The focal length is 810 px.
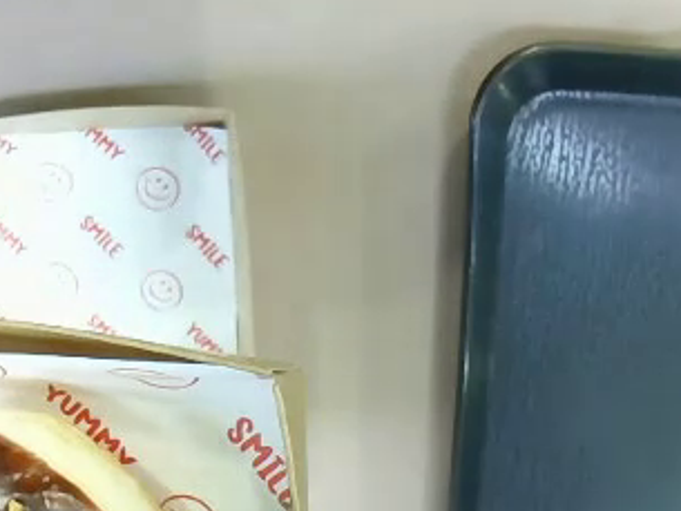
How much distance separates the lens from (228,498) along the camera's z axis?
0.142m

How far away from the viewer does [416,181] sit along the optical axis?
0.317 meters

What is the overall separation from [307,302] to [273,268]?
2.0cm

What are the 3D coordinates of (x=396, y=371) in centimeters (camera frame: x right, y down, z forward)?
(2.4, 4.9, 34.3)

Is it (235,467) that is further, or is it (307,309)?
(307,309)

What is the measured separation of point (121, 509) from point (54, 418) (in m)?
0.021

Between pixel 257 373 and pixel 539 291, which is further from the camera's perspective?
pixel 539 291

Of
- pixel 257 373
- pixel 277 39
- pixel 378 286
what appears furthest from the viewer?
pixel 378 286

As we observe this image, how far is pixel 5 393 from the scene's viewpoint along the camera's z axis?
14.0cm

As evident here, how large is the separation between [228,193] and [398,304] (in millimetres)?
83

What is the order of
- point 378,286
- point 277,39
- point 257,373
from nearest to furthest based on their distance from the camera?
point 257,373 → point 277,39 → point 378,286

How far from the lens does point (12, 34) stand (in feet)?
0.954

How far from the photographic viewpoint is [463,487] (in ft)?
1.127

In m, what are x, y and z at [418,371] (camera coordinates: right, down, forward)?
(0.034, 0.049, 0.343)

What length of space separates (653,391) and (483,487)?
89 millimetres

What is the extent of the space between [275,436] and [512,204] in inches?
7.89

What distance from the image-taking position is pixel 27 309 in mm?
325

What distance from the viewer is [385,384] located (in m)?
0.344

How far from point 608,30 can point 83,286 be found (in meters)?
0.234

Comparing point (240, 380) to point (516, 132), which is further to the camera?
point (516, 132)

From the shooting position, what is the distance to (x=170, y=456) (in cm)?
14.1

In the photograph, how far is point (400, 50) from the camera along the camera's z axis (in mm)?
301

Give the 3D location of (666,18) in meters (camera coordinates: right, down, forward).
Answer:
(0.128, -0.096, 0.295)
